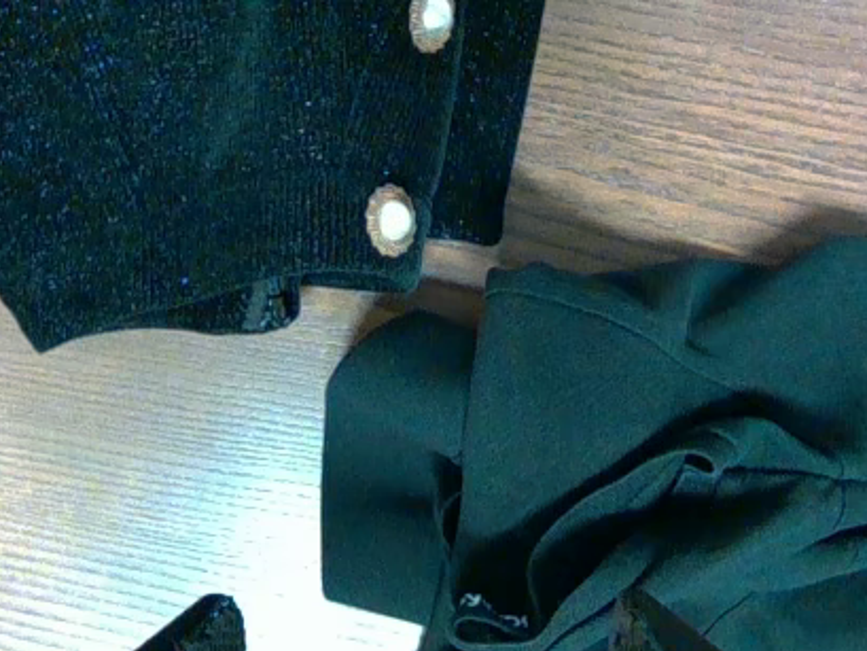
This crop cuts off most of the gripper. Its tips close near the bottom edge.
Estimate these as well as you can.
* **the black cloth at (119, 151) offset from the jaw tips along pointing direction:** 19 cm.
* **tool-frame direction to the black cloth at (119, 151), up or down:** Up.
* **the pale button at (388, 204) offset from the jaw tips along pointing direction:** 16 cm.
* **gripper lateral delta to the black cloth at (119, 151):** Left by 11 cm.
